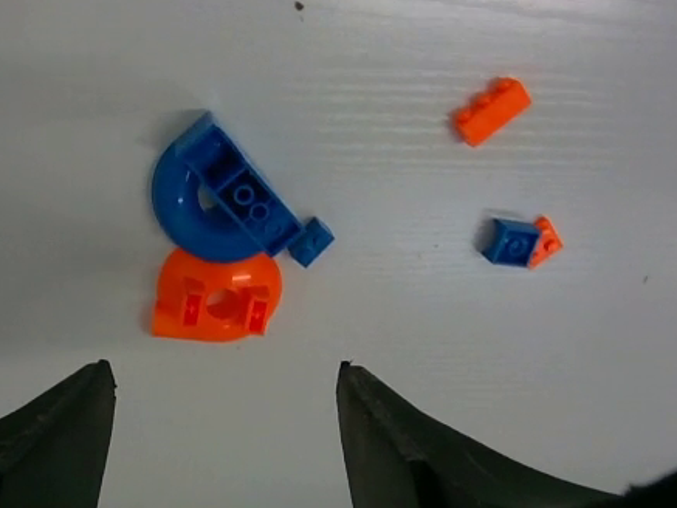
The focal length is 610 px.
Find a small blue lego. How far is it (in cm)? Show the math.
Pixel: (512, 247)
Edges: (507, 266), (516, 220)
Span in the image = √((516 - 507)² + (266 - 220)²) = 47 px
Real span ≈ 1.8 cm
Depth = focal length × real span / span in the image = 610 × 1.8 / 47 = 23.4 cm
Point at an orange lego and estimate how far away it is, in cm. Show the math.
Pixel: (498, 106)
Edges: (460, 135), (521, 86)
Span in the image = √((521 - 460)² + (135 - 86)²) = 78 px
Real span ≈ 2.5 cm
Depth = focal length × real span / span in the image = 610 × 2.5 / 78 = 19.6 cm
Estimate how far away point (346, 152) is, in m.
0.212
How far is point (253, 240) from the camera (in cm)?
20.5
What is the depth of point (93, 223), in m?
0.214
